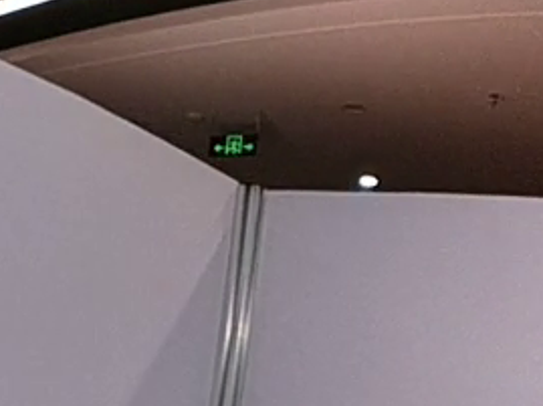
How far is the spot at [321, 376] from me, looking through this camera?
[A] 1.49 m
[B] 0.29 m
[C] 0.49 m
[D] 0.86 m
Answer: [D]
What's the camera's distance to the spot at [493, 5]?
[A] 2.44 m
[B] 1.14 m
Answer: [A]
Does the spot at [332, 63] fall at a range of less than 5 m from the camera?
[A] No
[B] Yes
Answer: [B]
